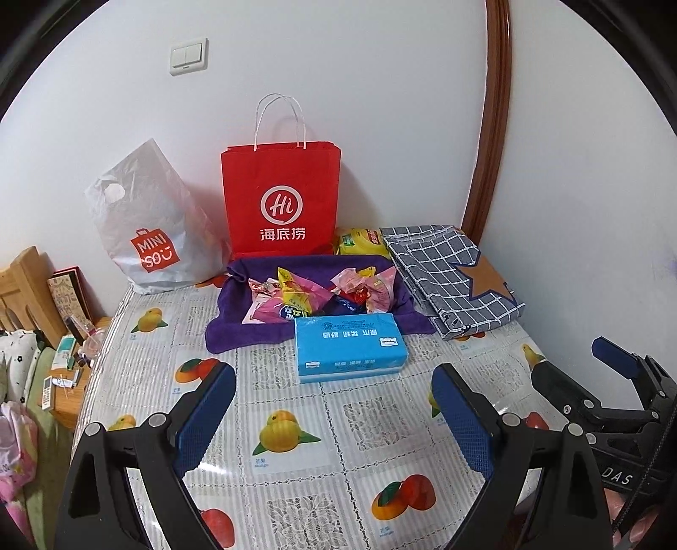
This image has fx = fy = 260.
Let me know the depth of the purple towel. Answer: 0.386 m from the camera.
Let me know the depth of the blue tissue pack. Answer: 0.346 m from the camera.
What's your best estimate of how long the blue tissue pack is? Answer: That's around 0.152 m.
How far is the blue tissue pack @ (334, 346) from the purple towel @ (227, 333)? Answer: Around 0.176 m.
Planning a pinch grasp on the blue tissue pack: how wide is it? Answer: About 0.092 m, judging by the image.
